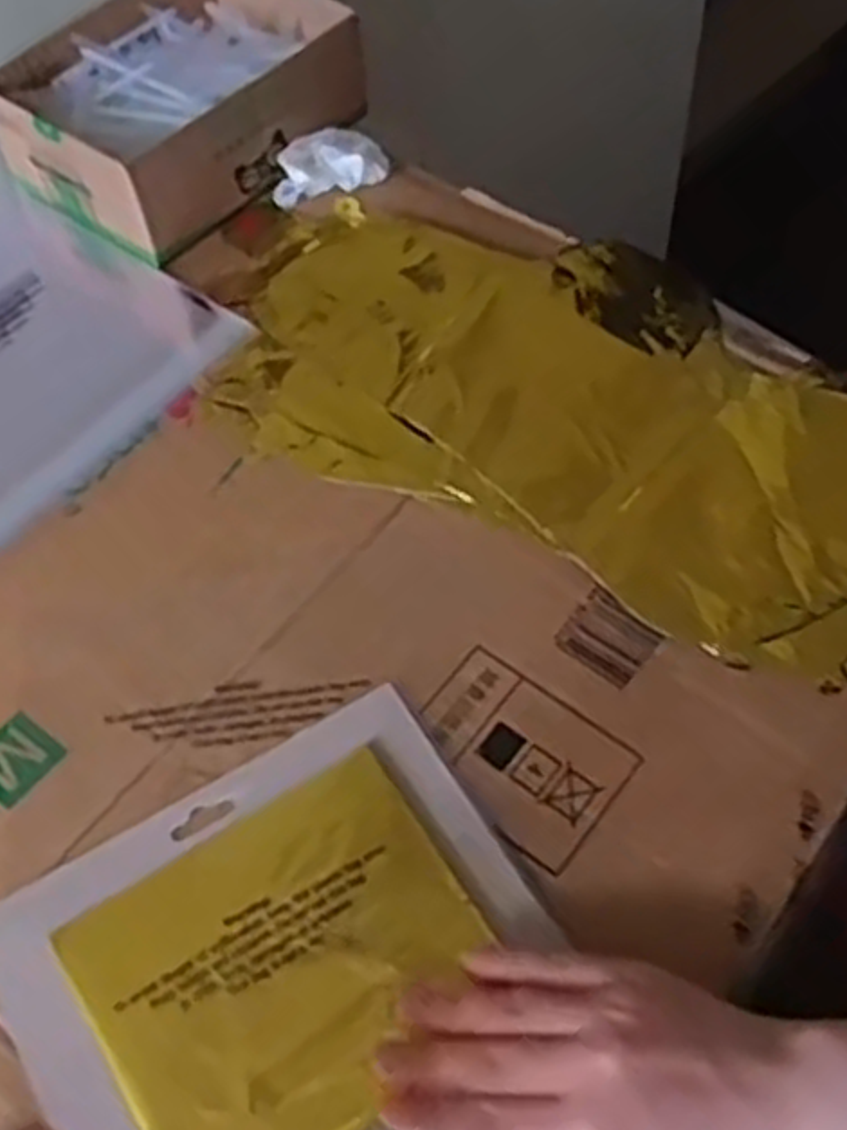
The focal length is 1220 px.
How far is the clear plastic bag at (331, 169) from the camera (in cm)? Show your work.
Edge pixels: (272, 193), (390, 161)
Physical size ≈ 7.2 cm
Apparent size = √((390 − 272)² + (193 − 161)²) = 122 px
Distance = focal length × physical size ÷ apparent size = 1220 × 7.2 ÷ 122 = 72.0 cm
